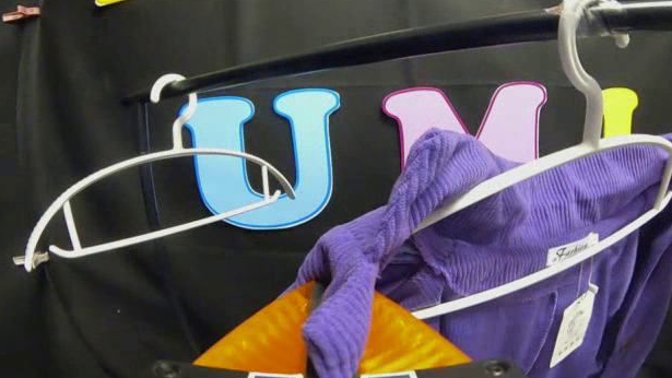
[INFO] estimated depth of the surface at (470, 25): 15 cm
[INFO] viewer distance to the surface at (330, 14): 60 cm
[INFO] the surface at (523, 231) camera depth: 20 cm
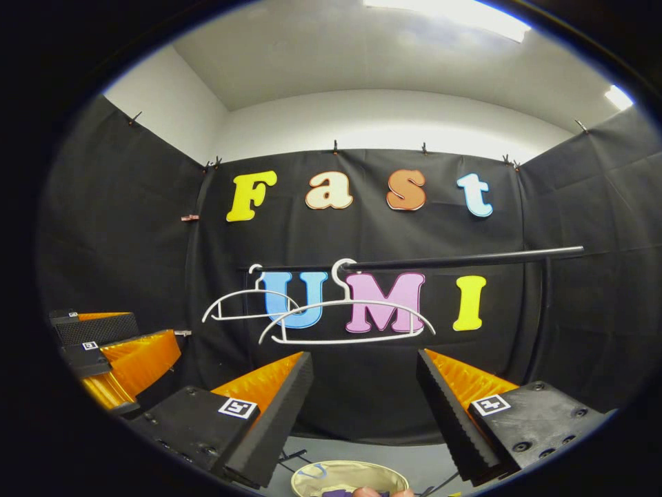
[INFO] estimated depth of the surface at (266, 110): 173 cm
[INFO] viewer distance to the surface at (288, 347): 90 cm
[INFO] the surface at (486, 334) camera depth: 76 cm
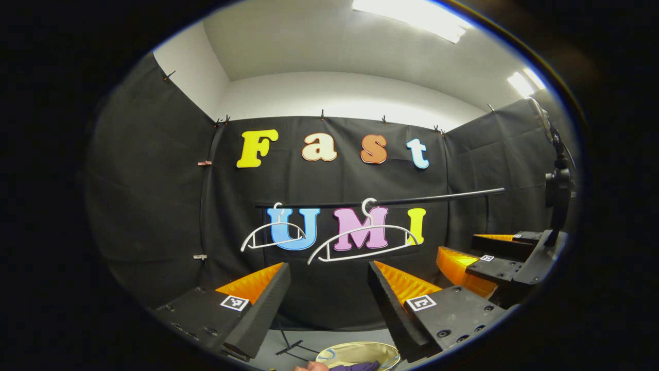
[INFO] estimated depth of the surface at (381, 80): 174 cm
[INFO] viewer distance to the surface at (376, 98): 166 cm
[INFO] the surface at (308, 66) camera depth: 165 cm
